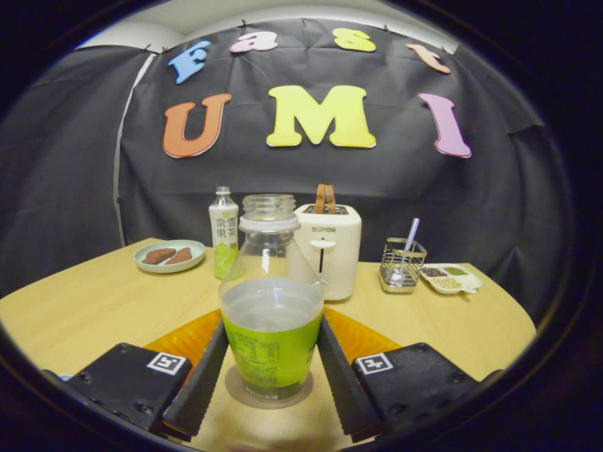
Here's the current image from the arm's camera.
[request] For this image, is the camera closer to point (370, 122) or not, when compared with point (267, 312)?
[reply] No.
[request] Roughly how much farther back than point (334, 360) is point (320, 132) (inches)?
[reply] 17.9 inches.
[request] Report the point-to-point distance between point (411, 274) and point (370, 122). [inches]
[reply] 19.1 inches.
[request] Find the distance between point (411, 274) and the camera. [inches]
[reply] 14.0 inches.
